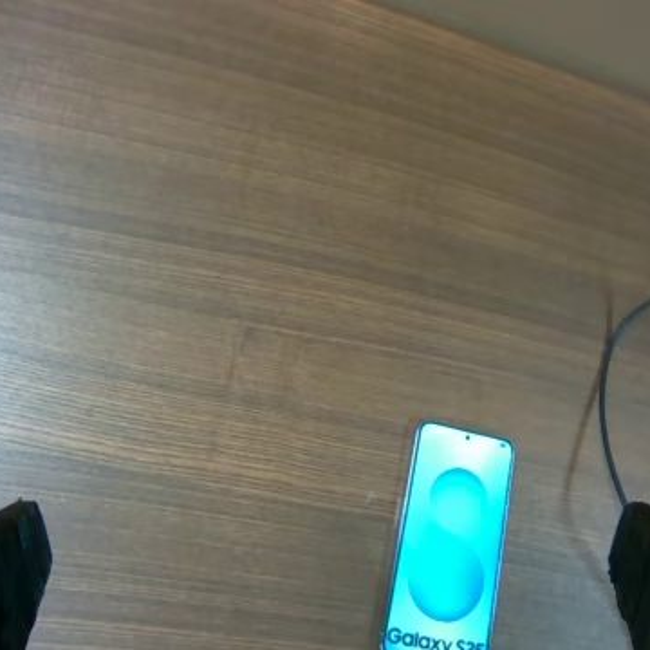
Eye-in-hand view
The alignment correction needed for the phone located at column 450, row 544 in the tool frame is 73 millimeters to the right and 220 millimeters down.
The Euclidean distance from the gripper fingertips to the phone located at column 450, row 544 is 311 millimeters.
